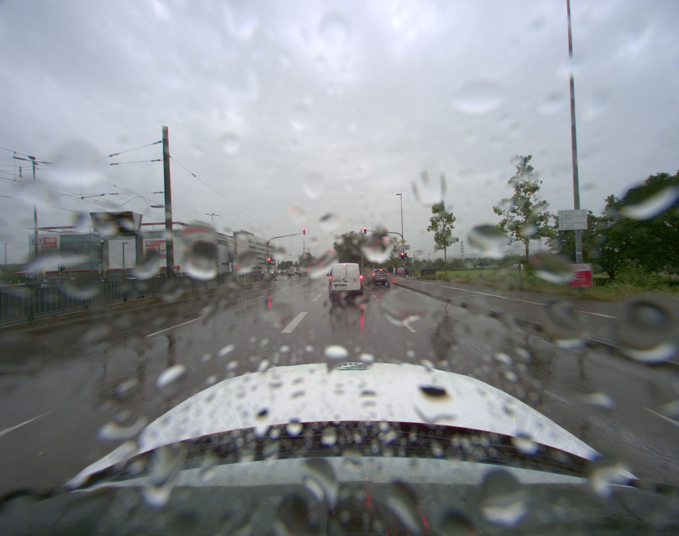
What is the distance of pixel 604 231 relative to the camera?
113 feet

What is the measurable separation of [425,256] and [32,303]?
30707mm

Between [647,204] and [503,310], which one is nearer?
[503,310]

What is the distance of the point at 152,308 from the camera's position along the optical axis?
10.1m

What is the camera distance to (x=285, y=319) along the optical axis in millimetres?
7607

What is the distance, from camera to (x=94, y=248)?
3491 centimetres

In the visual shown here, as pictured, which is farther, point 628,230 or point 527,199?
point 628,230

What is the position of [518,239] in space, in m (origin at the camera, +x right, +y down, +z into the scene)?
(10.07, -1.56, 14.72)

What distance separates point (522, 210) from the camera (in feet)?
47.0

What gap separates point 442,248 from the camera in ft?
83.5

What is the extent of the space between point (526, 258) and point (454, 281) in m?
6.05

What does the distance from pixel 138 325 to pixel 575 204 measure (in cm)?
1768

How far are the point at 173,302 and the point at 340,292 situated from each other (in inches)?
299

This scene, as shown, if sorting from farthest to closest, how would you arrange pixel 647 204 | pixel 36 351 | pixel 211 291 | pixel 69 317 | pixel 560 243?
pixel 560 243 > pixel 647 204 > pixel 211 291 > pixel 69 317 > pixel 36 351

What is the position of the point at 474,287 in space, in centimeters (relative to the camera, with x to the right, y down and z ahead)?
(751, 121, 1467)

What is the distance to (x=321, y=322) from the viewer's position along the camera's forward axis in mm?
12091

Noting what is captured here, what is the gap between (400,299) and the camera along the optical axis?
32038mm

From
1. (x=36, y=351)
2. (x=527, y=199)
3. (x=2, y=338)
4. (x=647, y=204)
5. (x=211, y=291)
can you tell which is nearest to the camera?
(x=2, y=338)

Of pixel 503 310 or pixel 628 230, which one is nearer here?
pixel 503 310

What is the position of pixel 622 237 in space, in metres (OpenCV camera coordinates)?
(34.61, -3.59, 31.63)

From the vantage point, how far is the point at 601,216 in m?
33.5

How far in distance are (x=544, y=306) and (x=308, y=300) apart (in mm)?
9028

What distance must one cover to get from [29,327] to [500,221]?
18531 mm
